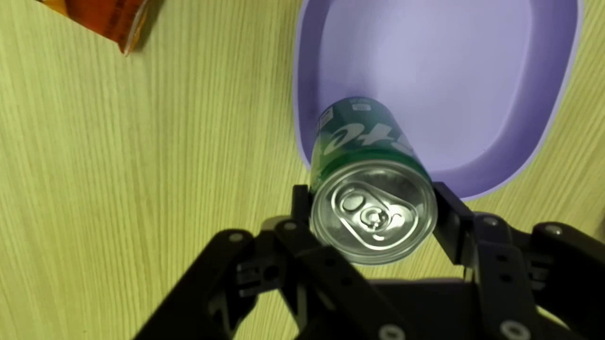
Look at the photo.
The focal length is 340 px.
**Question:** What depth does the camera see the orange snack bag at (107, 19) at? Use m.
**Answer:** 0.216 m

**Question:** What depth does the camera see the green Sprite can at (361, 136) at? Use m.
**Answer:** 0.161 m

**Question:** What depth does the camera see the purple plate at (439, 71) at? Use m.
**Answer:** 0.256 m

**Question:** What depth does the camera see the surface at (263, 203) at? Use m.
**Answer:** 0.306 m

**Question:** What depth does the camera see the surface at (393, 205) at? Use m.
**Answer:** 0.145 m

